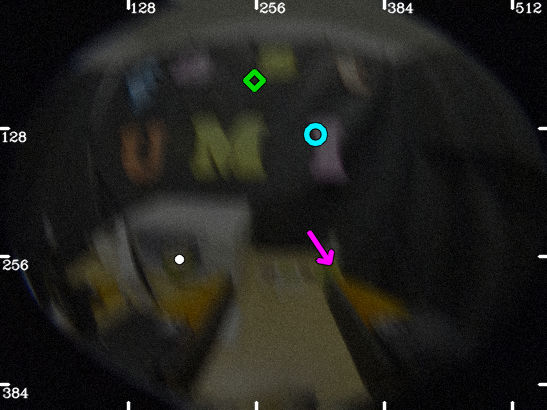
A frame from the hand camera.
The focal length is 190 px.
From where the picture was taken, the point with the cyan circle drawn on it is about 80 centimetres away.
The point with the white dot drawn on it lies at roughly 57 centimetres from the camera.
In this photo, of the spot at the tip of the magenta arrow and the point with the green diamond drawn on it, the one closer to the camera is the spot at the tip of the magenta arrow.
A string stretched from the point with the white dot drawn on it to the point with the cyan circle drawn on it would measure 84 centimetres.
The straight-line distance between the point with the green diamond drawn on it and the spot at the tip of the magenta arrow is 101 centimetres.
